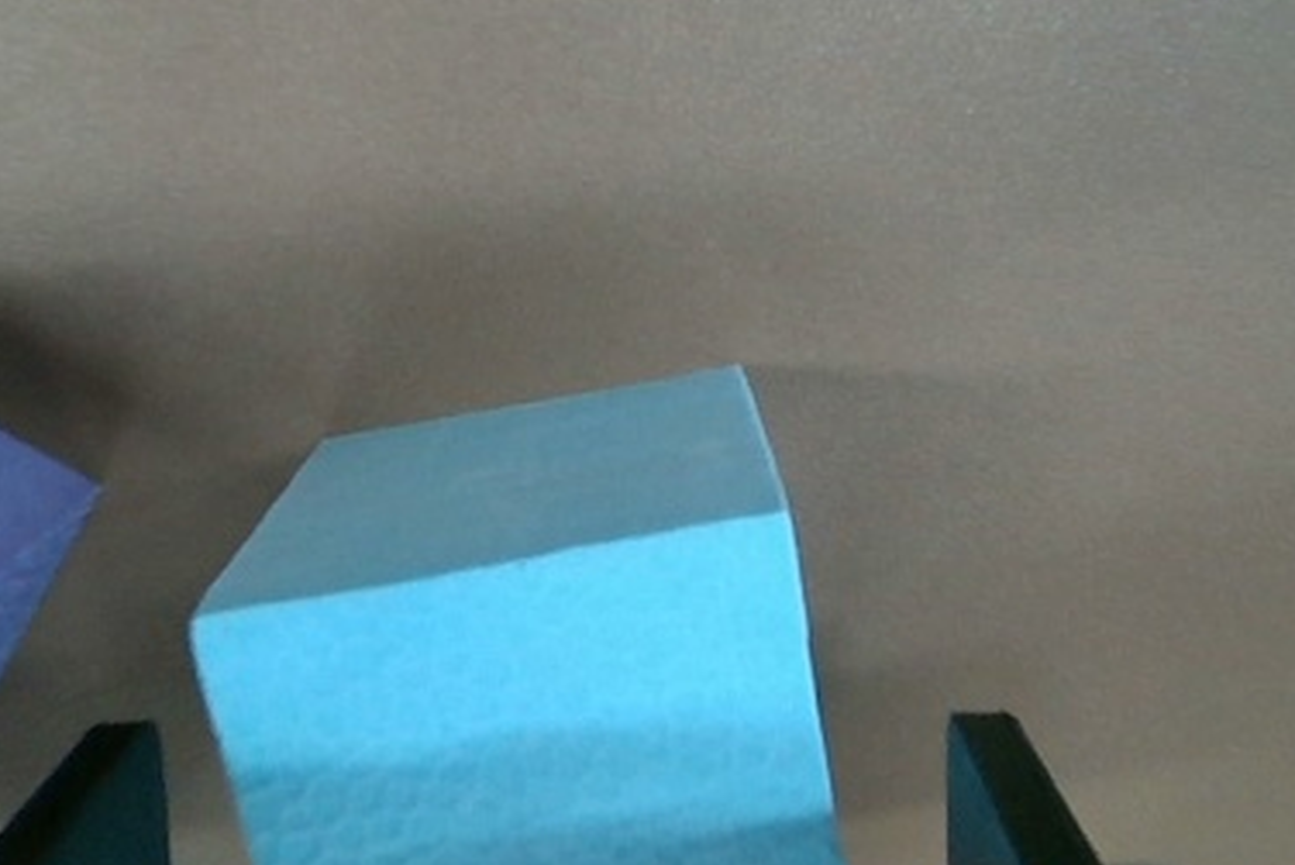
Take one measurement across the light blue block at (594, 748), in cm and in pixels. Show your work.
True size ≈ 5.7 cm
Endpoints: (240, 808), (821, 711)
Size in the image = sqrt((821 - 240)^2 + (808 - 711)^2) = 589 px
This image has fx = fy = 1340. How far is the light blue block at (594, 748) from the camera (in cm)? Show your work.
Distance from the camera = focal length * true size / size in the image = 1340 * 5.7 / 589 = 13.0 cm
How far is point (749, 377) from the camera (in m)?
0.185
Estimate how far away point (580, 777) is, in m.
0.129
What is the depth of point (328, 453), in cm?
18.0
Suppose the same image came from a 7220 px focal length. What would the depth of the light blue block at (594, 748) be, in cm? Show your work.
Distance from the camera = focal length * true size / size in the image = 7220 * 5.7 / 589 = 69.9 cm
